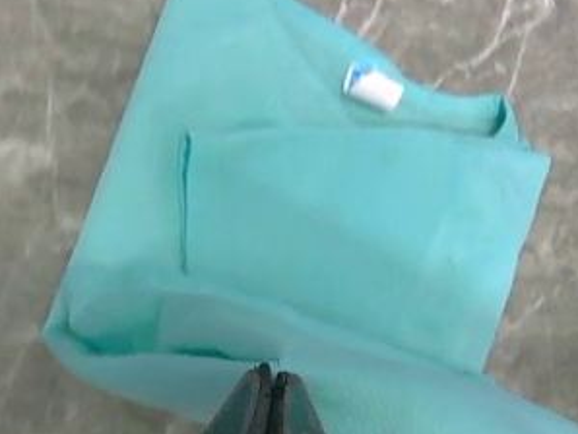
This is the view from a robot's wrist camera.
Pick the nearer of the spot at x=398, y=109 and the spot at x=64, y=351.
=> The spot at x=64, y=351
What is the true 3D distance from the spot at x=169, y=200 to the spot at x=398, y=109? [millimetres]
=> ~128 millimetres
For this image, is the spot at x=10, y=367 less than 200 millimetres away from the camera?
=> No
